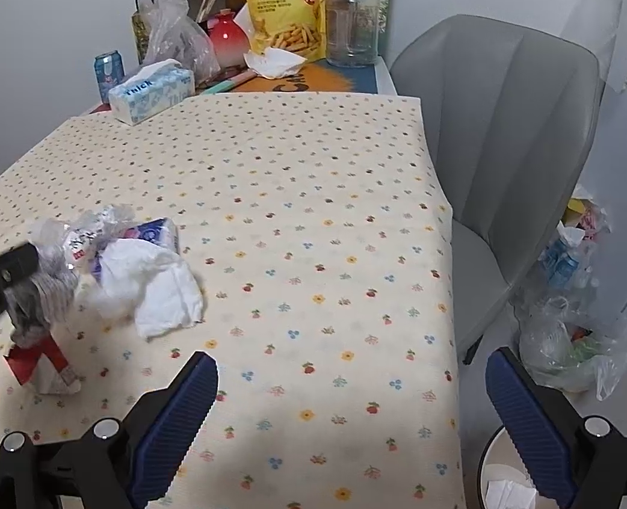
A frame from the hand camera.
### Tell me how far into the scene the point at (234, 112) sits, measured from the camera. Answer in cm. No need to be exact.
54 cm.

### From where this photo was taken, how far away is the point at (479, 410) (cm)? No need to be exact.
90 cm.

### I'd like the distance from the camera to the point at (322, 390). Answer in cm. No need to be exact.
21 cm.

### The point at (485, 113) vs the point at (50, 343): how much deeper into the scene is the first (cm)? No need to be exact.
47 cm.

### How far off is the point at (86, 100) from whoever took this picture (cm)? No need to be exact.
110 cm.

